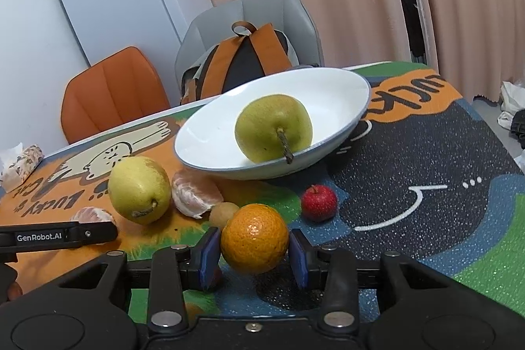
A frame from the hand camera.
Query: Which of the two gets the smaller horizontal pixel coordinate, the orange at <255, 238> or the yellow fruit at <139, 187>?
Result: the yellow fruit
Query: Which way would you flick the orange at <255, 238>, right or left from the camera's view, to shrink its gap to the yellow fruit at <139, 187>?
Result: left
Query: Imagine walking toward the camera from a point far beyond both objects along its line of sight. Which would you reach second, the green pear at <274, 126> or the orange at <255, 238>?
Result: the orange
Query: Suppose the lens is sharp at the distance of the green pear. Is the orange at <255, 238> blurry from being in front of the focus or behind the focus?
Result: in front of the focus
